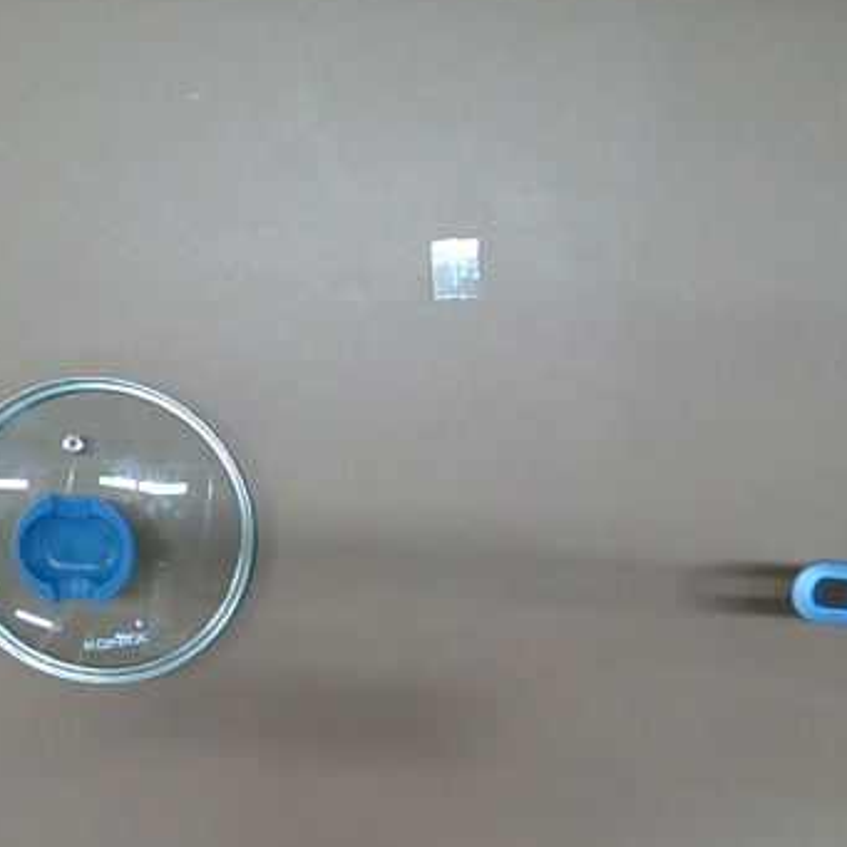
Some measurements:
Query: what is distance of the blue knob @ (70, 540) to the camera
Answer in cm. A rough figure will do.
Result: About 49 cm.
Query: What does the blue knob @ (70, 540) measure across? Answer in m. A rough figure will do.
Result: About 0.06 m.
